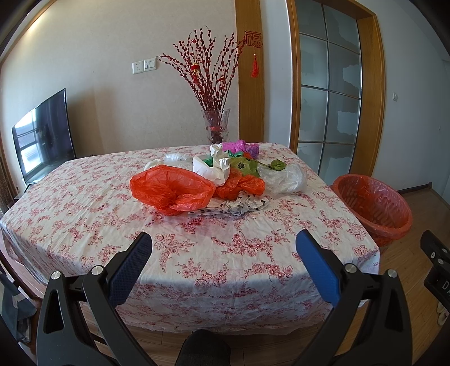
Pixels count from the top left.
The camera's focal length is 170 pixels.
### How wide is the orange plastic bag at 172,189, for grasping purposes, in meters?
around 0.087 m

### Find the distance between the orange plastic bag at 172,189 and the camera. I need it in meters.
around 0.310 m

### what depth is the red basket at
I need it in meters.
around 0.454 m

